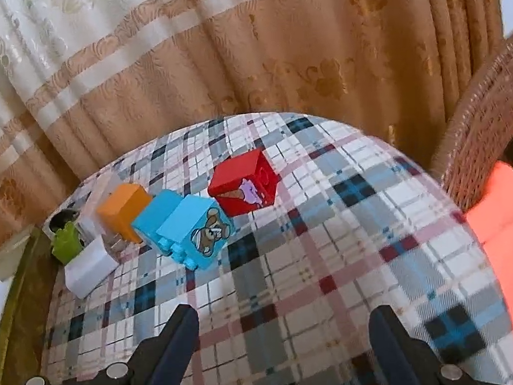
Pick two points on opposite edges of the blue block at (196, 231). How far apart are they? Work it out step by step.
True size ≈ 4.2 cm
Endpoints: (172, 212), (220, 249)
Size in pixels = √((220 - 172)² + (249 - 212)²) = 61 px
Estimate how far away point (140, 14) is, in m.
0.292
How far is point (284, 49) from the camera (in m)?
0.469
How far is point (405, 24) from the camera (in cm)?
42.1
